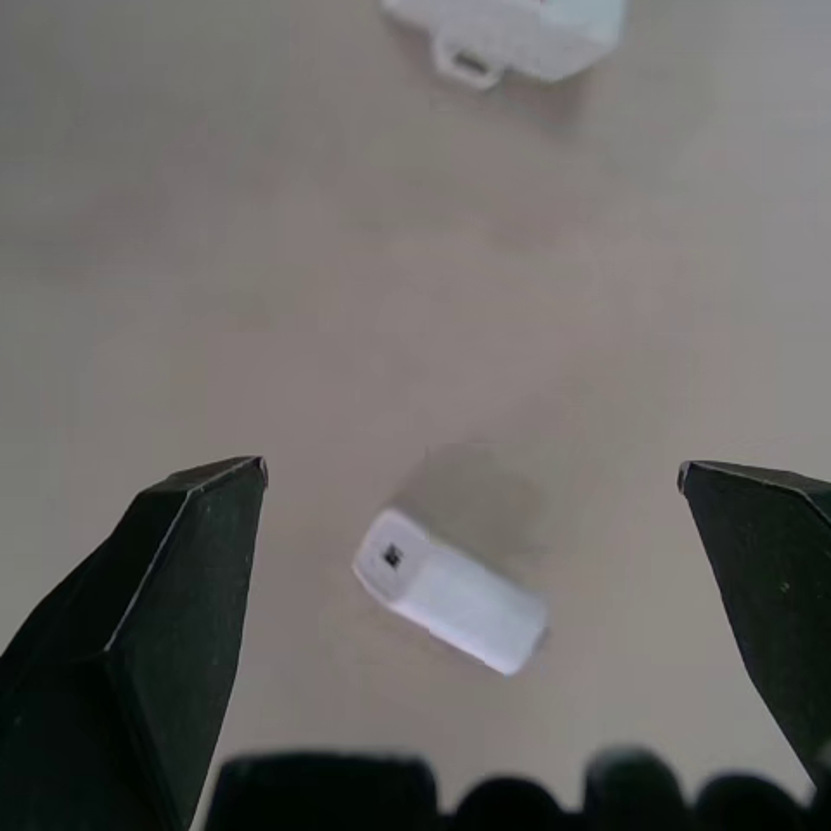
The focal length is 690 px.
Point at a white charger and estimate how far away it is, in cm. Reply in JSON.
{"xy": [452, 591], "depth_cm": 18.9}
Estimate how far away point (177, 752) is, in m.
0.068
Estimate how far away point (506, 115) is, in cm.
20.6
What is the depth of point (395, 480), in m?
0.212
